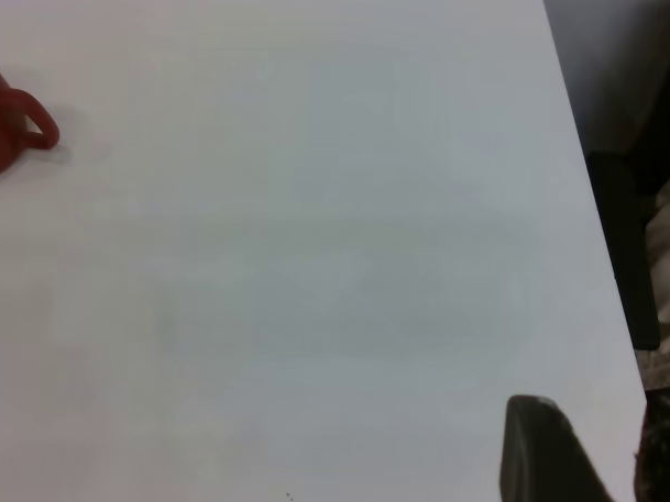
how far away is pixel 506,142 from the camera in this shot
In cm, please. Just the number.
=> 58.0
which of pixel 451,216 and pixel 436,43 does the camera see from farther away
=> pixel 436,43
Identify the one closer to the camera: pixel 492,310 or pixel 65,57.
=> pixel 492,310
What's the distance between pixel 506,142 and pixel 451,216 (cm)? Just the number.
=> 9.2
